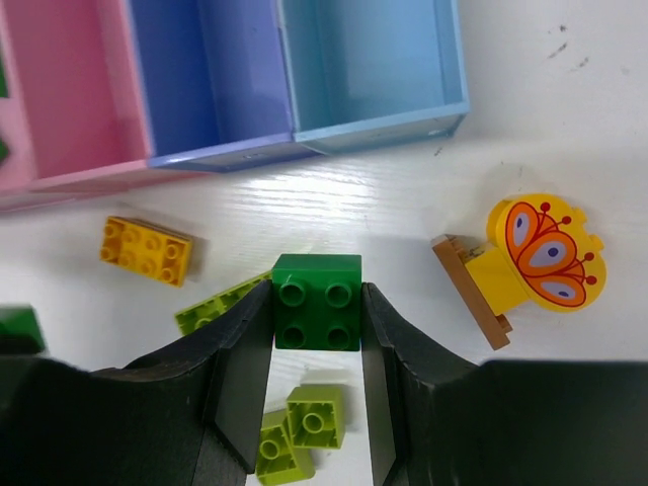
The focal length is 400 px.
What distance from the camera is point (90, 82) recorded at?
0.253m

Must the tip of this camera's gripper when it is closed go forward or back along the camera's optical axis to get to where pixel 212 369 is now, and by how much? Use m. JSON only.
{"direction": "back", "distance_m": 0.075}

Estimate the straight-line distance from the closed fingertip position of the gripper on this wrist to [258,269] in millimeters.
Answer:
123

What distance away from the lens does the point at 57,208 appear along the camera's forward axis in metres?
0.295

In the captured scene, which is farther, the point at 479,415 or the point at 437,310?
the point at 437,310

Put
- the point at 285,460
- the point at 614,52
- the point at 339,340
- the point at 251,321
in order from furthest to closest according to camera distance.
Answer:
1. the point at 285,460
2. the point at 614,52
3. the point at 339,340
4. the point at 251,321

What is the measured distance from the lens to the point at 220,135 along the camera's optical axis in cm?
25.7

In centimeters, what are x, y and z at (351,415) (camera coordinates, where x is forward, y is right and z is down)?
(26.1, 1.2, 11.6)

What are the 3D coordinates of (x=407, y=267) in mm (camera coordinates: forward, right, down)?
(243, 46, 17)

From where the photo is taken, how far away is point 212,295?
0.274 meters

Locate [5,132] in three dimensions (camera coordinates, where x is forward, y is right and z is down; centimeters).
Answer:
(29.3, -24.4, -8.1)

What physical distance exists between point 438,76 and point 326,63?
0.218ft

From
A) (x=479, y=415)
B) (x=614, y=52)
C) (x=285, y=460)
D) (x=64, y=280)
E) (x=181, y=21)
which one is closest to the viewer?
(x=479, y=415)

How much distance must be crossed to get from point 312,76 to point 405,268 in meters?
0.122

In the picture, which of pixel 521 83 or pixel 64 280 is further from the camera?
pixel 64 280

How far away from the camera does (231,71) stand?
0.251m

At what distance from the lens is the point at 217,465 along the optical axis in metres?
0.077

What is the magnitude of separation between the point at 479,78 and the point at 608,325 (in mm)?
157

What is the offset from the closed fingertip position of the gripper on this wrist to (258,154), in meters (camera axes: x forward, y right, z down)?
(0.055, -0.032, -0.063)

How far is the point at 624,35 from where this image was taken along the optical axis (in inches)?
8.11

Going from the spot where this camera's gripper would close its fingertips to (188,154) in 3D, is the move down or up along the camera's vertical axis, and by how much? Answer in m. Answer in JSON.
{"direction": "up", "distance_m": 0.059}

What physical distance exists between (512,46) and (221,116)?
0.584 ft

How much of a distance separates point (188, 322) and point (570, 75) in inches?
10.12

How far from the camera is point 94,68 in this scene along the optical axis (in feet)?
0.844

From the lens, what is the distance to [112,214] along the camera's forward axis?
0.934 feet

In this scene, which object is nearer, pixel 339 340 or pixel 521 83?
pixel 339 340

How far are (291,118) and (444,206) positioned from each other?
0.109 m
